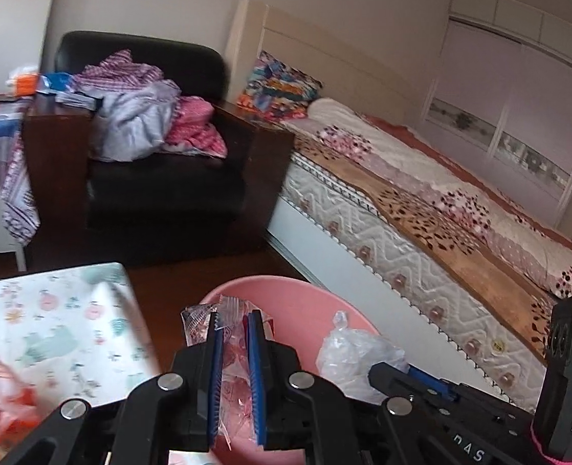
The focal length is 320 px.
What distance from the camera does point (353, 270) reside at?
3.389 feet

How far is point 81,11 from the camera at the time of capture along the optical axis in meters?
0.892

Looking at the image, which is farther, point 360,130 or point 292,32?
point 292,32

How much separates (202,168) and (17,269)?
29.06 inches

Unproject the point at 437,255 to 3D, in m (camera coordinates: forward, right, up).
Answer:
(0.794, 0.419, -0.059)

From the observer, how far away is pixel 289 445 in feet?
0.212

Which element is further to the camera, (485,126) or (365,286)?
(485,126)

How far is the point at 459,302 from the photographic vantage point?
2.498ft

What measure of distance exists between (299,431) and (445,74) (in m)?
3.437

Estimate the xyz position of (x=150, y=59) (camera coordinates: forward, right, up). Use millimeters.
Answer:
(1086, -534, 732)

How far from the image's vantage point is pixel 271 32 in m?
1.409

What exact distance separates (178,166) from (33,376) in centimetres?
87.4

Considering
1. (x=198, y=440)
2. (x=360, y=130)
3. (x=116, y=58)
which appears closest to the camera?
(x=198, y=440)

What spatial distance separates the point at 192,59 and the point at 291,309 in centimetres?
128.1

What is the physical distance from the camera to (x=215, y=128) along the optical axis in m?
1.182

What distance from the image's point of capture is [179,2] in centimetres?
114.9

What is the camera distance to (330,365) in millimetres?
207

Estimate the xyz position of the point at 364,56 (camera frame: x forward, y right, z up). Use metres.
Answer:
(1.898, 0.580, 1.207)

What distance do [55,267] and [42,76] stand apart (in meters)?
0.679

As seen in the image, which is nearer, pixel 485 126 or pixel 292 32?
pixel 292 32

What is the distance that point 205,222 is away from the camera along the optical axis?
1053 mm

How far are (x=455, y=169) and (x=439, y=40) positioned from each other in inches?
76.00

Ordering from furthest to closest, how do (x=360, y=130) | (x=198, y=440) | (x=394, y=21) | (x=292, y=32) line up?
(x=394, y=21)
(x=292, y=32)
(x=360, y=130)
(x=198, y=440)
